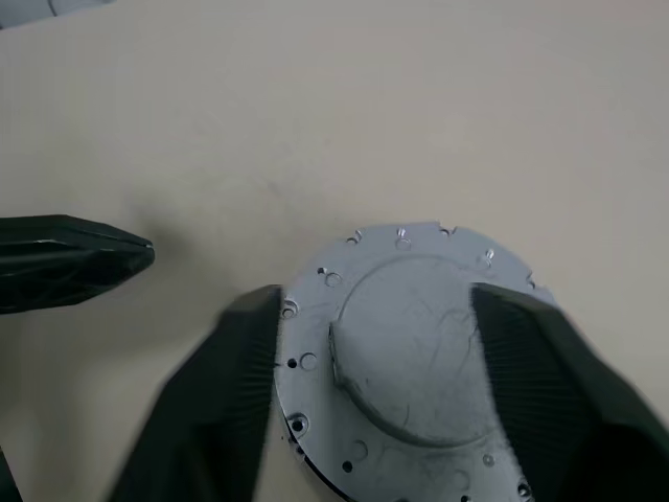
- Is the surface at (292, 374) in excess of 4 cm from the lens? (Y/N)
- Y
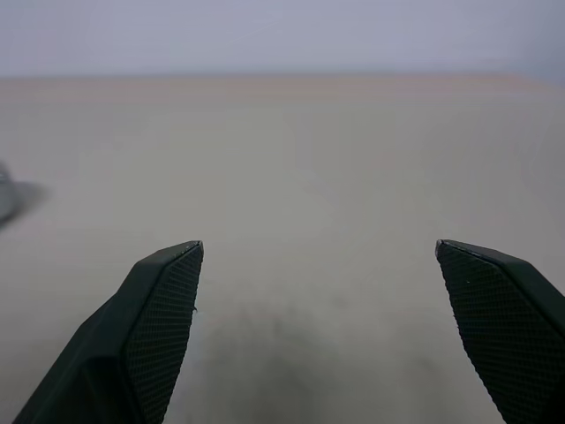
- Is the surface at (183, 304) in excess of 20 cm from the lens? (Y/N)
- N
